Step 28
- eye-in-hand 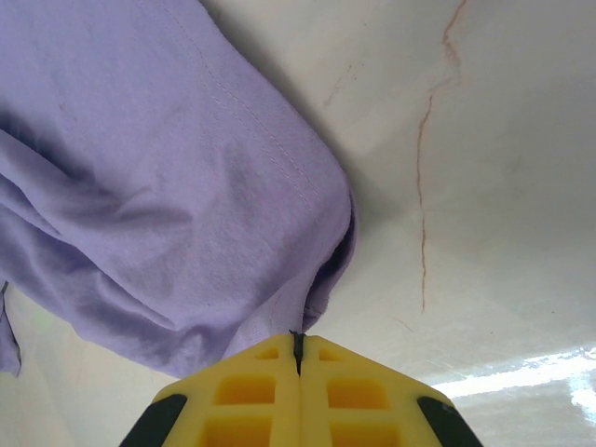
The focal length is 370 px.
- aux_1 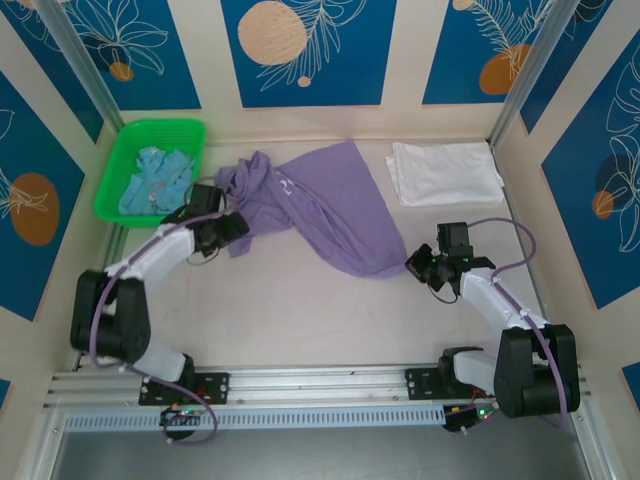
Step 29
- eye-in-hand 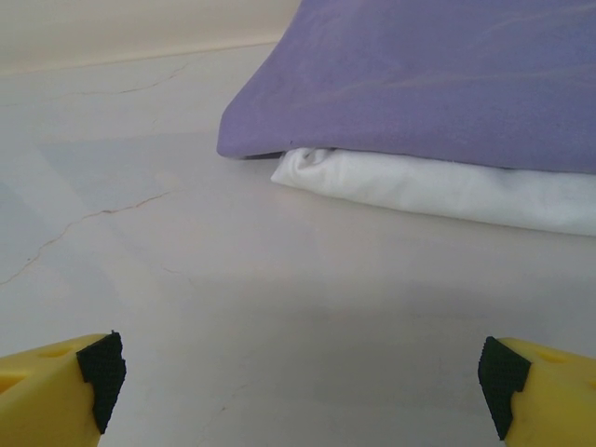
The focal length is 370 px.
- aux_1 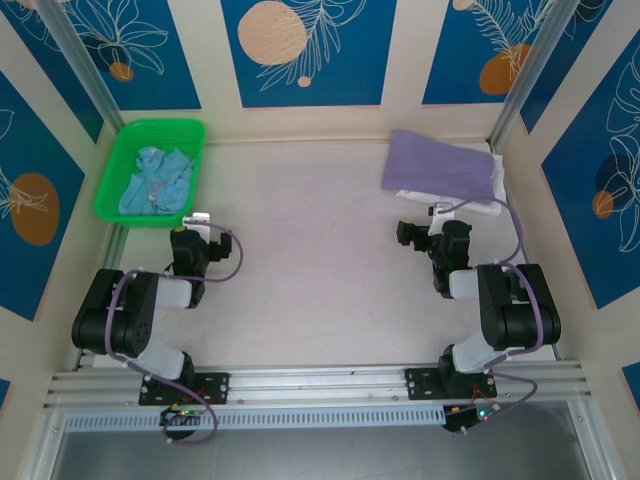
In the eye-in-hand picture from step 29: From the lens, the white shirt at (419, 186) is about 19.9cm away.
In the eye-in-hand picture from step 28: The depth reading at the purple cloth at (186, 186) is 16.2cm.
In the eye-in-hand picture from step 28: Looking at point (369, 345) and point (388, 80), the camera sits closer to point (388, 80).
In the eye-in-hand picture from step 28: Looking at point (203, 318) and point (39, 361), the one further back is point (39, 361).
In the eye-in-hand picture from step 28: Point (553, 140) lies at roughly 9.5cm from the camera.
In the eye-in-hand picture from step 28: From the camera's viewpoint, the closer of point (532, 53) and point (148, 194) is point (532, 53).
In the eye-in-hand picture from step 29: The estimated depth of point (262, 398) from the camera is 15.8cm.
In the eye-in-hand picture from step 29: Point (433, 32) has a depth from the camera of 26.4cm.
